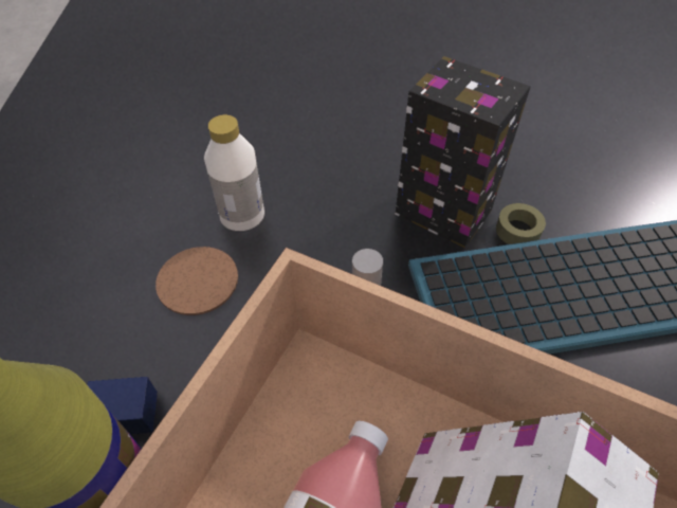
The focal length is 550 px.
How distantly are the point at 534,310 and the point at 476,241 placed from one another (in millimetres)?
111

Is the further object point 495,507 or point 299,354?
point 299,354

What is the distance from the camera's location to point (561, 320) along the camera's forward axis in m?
0.557

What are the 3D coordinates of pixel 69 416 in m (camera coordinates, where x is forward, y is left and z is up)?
(0.304, 0.151, -0.091)

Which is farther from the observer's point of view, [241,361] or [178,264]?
[178,264]

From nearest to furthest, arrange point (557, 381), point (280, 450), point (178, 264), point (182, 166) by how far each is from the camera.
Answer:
point (557, 381), point (280, 450), point (178, 264), point (182, 166)

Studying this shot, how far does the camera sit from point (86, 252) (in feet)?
2.069

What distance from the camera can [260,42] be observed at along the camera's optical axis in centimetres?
89.6

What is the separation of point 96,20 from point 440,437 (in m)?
0.902

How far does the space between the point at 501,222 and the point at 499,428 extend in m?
0.297

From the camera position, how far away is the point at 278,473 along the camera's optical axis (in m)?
0.476

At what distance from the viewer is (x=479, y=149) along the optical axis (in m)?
0.523

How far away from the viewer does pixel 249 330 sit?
0.445 m

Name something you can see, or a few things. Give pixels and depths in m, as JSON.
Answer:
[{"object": "keyboard", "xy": [600, 285], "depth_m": 0.579}, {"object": "block", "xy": [128, 401], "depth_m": 0.483}, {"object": "coaster", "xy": [197, 280], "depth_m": 0.600}]

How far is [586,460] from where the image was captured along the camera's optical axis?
0.319 m

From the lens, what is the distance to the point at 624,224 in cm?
65.1

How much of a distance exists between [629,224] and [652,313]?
13.2 centimetres

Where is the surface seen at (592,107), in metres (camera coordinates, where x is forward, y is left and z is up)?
(0.783, -0.355, 0.205)
